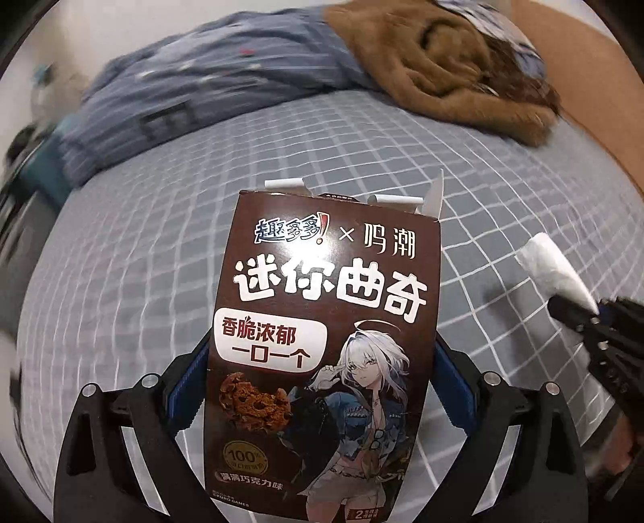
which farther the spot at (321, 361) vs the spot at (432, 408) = the spot at (432, 408)
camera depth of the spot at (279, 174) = 35.3 cm
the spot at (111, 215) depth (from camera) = 36.6 cm
